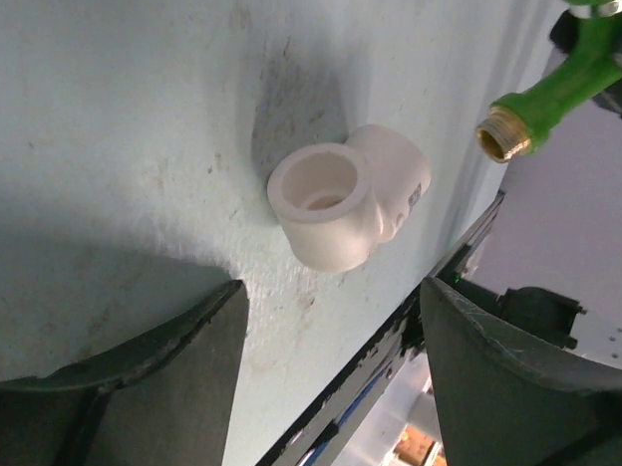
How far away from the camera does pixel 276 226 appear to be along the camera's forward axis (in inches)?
6.28

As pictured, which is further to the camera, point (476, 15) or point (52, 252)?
point (476, 15)

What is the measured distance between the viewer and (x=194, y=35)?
9.8 centimetres

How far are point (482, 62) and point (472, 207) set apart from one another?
0.252 m

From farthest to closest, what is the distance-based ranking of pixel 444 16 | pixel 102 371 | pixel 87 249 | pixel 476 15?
pixel 476 15, pixel 444 16, pixel 87 249, pixel 102 371

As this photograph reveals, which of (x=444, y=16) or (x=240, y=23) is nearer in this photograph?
(x=240, y=23)

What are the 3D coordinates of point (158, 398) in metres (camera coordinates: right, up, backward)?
(-0.029, -0.032, -0.084)

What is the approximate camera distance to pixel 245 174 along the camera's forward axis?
0.132 metres

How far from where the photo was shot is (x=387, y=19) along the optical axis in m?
0.166

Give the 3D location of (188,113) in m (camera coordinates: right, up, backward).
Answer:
(-0.029, 0.029, -0.105)

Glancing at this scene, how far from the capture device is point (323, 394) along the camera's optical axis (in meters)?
0.298

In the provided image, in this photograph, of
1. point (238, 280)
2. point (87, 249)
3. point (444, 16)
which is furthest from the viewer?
point (444, 16)

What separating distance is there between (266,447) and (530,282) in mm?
676

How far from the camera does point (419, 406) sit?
886 millimetres

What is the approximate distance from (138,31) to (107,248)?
0.048m

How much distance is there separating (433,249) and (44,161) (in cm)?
38.1

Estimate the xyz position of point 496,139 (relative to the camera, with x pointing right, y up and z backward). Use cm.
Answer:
(7.8, 3.9, -17.6)

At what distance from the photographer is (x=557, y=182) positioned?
0.685 meters

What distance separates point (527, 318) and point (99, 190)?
0.456 metres

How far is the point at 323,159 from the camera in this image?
14.3cm

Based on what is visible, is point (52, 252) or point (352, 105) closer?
point (52, 252)

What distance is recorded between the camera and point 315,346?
0.246 meters

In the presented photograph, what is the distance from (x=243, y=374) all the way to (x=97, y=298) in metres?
0.095
